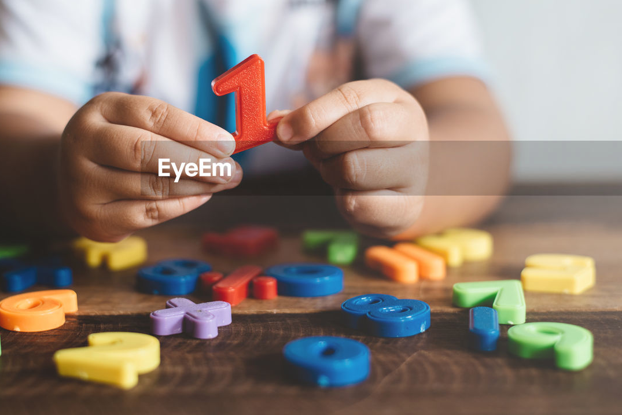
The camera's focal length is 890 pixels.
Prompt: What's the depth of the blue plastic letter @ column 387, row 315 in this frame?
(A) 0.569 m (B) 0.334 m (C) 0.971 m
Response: (B) 0.334 m

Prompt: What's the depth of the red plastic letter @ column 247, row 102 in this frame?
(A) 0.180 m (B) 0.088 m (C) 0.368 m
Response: (C) 0.368 m

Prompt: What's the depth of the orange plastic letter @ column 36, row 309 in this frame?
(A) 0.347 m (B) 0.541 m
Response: (A) 0.347 m

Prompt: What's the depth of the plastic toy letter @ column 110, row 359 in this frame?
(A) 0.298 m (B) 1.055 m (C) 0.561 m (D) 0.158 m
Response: (A) 0.298 m

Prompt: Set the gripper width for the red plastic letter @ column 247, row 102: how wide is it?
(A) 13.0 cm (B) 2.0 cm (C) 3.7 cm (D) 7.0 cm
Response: (B) 2.0 cm

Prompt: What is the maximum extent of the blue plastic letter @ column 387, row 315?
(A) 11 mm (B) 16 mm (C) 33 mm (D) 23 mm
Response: (C) 33 mm

